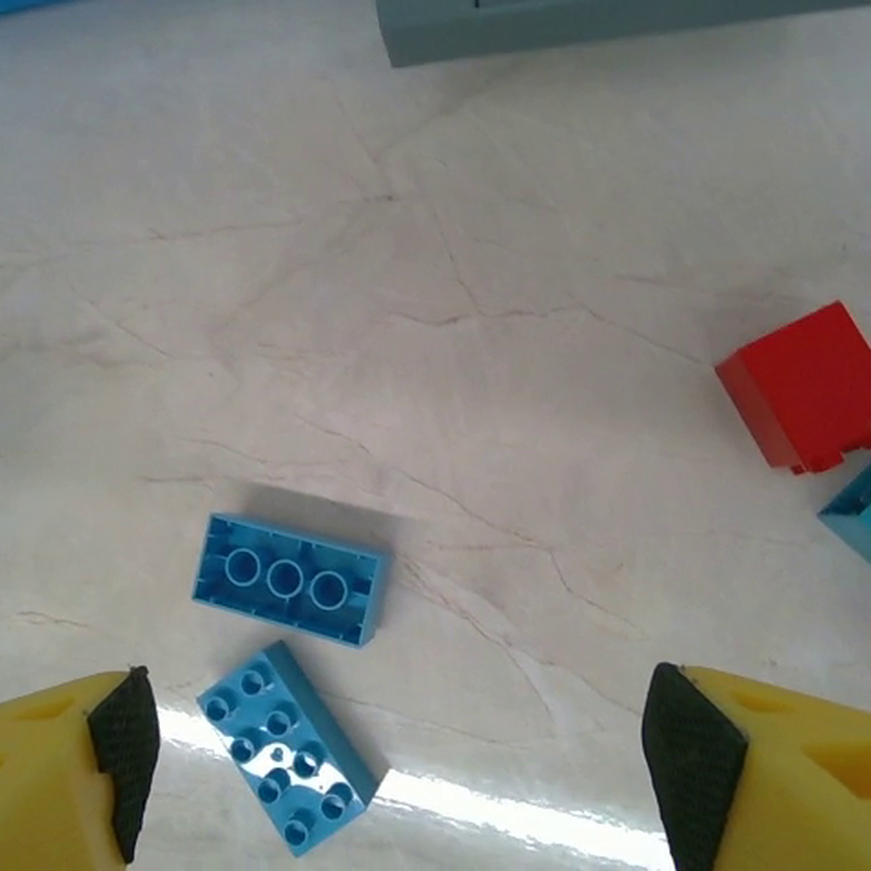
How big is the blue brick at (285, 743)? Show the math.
Real span ≈ 6.1 cm
Opposite edges: (236, 670), (341, 827)
Span in the image = √((341 − 236)² + (827 − 670)²) = 189 px
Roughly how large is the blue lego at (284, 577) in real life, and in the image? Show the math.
Real span ≈ 6.6 cm
Opposite edges: (202, 557), (380, 602)
Span in the image = √((380 − 202)² + (602 − 557)²) = 184 px
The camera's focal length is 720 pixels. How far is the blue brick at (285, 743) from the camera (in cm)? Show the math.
Depth = focal length × real span / span in the image = 720 × 6.1 / 189 = 23.2 cm
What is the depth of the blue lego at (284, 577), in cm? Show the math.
Depth = focal length × real span / span in the image = 720 × 6.6 / 184 = 25.8 cm
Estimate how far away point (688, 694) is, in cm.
8.0
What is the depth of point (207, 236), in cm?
28.5
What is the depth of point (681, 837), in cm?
8.3
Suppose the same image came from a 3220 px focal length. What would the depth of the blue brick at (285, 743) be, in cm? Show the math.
Depth = focal length × real span / span in the image = 3220 × 6.1 / 189 = 103.9 cm
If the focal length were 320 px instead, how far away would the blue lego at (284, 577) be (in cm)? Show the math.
Depth = focal length × real span / span in the image = 320 × 6.6 / 184 = 11.5 cm
